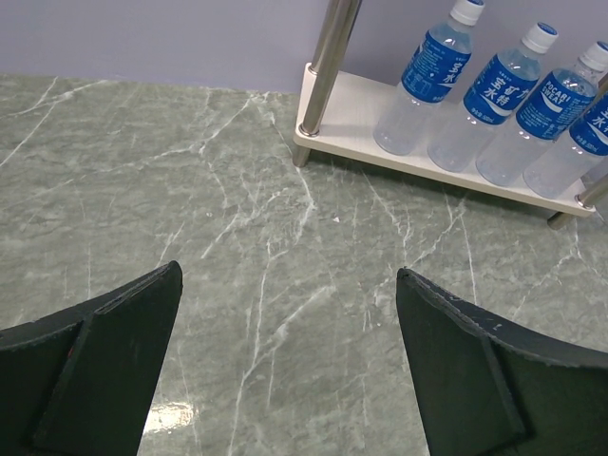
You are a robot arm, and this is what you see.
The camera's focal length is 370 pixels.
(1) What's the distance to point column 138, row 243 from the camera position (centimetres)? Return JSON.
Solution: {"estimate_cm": 44.1}
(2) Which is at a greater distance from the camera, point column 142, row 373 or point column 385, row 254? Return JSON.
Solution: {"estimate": "point column 385, row 254"}
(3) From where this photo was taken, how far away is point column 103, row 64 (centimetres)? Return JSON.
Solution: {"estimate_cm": 57.4}
